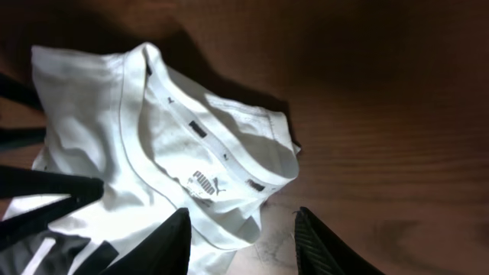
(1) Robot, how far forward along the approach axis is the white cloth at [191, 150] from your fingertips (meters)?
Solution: Approximately 0.081 metres
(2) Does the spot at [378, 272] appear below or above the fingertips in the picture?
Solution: Below
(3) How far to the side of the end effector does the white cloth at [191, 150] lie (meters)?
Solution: Left by 0.036 metres
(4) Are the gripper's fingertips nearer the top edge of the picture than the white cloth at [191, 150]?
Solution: No
